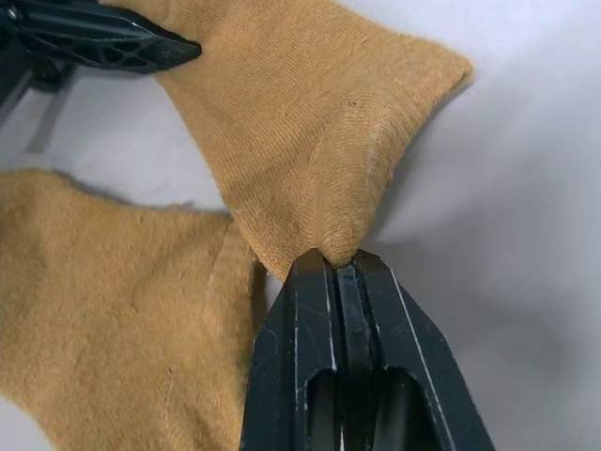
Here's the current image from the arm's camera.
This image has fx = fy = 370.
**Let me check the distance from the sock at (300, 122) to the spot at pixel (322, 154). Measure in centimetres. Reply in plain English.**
Straight-line distance, the sock at (300, 122) to the spot at pixel (322, 154): 1.9 cm.

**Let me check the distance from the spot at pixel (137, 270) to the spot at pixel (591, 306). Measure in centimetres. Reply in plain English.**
Straight-line distance, the spot at pixel (137, 270) to the spot at pixel (591, 306): 12.8 cm.

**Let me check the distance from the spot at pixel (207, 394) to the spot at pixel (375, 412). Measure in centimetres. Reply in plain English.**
Straight-line distance, the spot at pixel (207, 394) to the spot at pixel (375, 412): 5.3 cm.

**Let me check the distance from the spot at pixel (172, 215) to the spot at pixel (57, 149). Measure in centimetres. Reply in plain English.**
Straight-line distance, the spot at pixel (172, 215) to the spot at pixel (57, 149): 9.9 cm.

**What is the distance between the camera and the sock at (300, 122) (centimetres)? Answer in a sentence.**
Measured from the camera, the sock at (300, 122) is 11.5 cm away.

